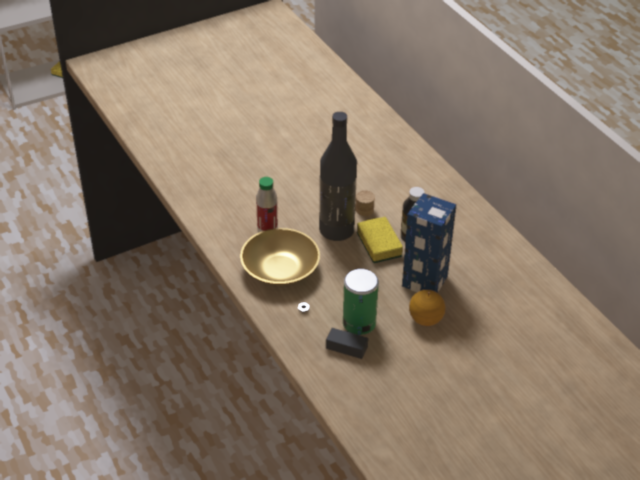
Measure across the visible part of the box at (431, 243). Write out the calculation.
Real span ≈ 9.5 cm
Opposite edges: (405, 240), (451, 246)
Span in the image = sqrt((451 - 405)^2 + (246 - 240)^2) = 46 px
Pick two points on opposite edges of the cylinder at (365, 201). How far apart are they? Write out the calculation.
Real span ≈ 5.4 cm
Opposite edges: (364, 215), (366, 190)
Span in the image = sqrt((366 - 364)^2 + (215 - 190)^2) = 25 px
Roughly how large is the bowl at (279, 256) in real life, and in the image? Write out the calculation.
Real span ≈ 16.0 cm
Opposite edges: (241, 256), (319, 256)
Span in the image = 319 - 241 = 78 px
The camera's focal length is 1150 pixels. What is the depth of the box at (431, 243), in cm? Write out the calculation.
Distance from the camera = focal length * real span / span in the image = 1150 * 9.5 / 46 = 237.5 cm
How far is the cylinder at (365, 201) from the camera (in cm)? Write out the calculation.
Distance from the camera = focal length * real span / span in the image = 1150 * 5.4 / 25 = 248.4 cm
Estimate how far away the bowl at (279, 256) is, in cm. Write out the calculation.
Distance from the camera = focal length * real span / span in the image = 1150 * 16.0 / 78 = 235.9 cm
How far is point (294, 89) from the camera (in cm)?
282.3
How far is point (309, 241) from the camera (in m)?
2.376
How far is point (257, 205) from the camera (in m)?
2.388
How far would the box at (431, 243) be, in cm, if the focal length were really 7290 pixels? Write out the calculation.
Distance from the camera = focal length * real span / span in the image = 7290 * 9.5 / 46 = 1505.5 cm
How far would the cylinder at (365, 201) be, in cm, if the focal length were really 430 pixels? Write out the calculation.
Distance from the camera = focal length * real span / span in the image = 430 * 5.4 / 25 = 92.9 cm
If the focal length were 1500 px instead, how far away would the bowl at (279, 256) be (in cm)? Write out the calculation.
Distance from the camera = focal length * real span / span in the image = 1500 * 16.0 / 78 = 307.7 cm
